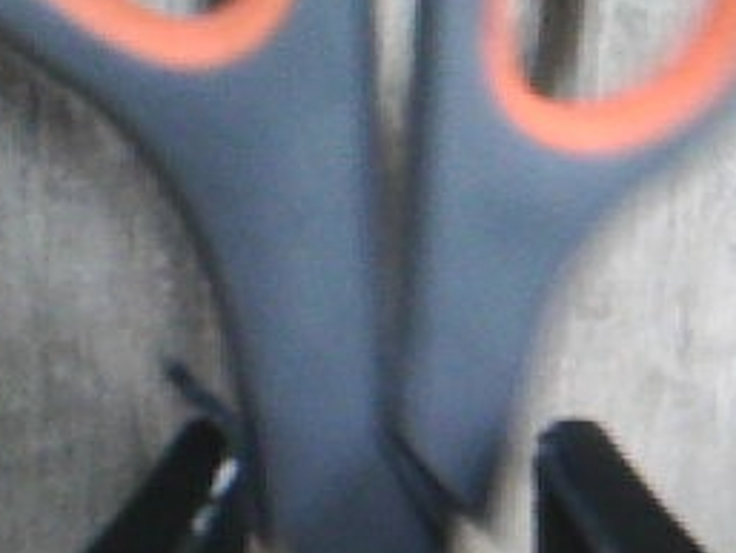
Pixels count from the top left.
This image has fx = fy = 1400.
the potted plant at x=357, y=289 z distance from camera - Not in view
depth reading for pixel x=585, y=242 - 11.0 centimetres
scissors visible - Yes
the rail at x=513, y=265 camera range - Not in this picture
